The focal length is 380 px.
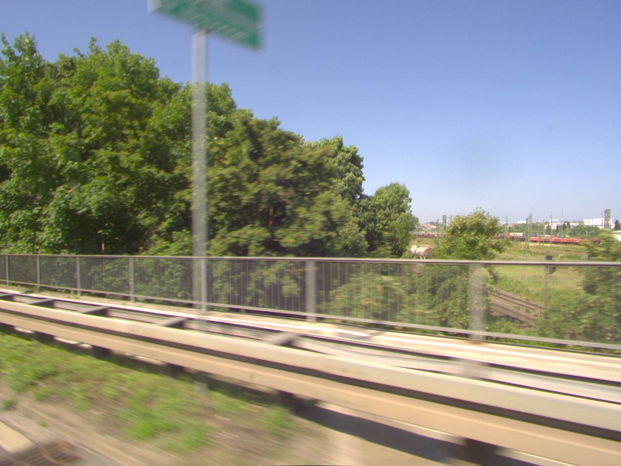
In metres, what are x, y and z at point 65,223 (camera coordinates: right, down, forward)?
(-7.60, -0.27, 11.77)

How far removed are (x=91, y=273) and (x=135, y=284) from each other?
325cm

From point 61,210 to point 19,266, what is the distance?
2.55 metres

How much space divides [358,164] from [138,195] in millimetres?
37689

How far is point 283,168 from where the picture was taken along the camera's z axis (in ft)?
40.7

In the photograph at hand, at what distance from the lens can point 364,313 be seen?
1078cm

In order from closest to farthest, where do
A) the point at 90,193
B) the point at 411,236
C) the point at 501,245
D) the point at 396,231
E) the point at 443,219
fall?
the point at 90,193
the point at 501,245
the point at 443,219
the point at 411,236
the point at 396,231

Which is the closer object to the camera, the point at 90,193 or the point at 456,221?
the point at 90,193

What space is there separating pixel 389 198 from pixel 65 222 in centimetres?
5626

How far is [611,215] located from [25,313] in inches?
2451

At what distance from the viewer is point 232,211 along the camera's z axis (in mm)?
11785

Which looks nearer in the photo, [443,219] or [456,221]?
[456,221]

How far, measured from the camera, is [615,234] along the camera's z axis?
16374mm

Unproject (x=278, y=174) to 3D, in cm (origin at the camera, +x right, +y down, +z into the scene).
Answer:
(-95, -166, 1136)

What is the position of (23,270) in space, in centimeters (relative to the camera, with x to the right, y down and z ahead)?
(-893, 110, 1176)

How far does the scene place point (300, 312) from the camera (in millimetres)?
11846

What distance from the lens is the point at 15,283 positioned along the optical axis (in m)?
13.1

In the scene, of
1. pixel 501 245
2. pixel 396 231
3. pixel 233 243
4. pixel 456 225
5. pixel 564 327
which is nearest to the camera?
pixel 233 243

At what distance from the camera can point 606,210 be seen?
50.1 meters

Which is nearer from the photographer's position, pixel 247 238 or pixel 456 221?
pixel 247 238

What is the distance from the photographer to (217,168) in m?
11.7

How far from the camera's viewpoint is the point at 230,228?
12.2 metres

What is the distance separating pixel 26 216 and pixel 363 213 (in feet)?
116
